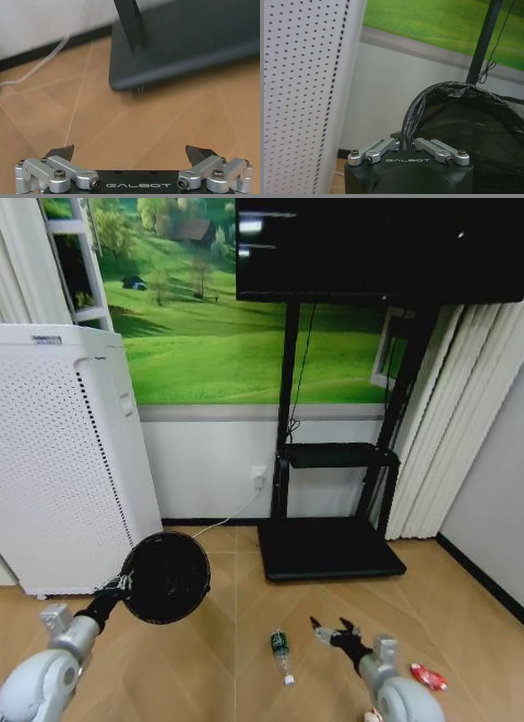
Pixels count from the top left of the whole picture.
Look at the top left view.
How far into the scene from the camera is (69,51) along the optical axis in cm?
101.4

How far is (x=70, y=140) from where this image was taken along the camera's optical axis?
1.981 feet

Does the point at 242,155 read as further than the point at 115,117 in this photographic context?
No

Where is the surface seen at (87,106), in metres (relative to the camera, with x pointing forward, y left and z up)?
(0.687, 0.125, -0.029)

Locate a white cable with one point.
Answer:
(45, 59)

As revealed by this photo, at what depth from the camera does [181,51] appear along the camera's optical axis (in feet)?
1.912

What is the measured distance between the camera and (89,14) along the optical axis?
93.2cm

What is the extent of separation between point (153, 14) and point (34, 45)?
0.556 meters

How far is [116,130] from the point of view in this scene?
1.905ft

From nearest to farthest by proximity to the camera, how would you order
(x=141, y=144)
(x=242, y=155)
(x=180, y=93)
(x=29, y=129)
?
1. (x=242, y=155)
2. (x=141, y=144)
3. (x=180, y=93)
4. (x=29, y=129)

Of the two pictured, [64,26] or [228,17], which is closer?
[228,17]

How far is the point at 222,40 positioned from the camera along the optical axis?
558 mm

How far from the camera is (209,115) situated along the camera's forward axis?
0.521 meters

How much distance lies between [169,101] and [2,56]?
859 millimetres

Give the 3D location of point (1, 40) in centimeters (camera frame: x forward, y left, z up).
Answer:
(101.0, 56.6, 25.2)

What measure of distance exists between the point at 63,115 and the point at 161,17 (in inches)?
17.02

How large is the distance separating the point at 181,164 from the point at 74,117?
338 mm

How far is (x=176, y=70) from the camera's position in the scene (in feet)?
1.790
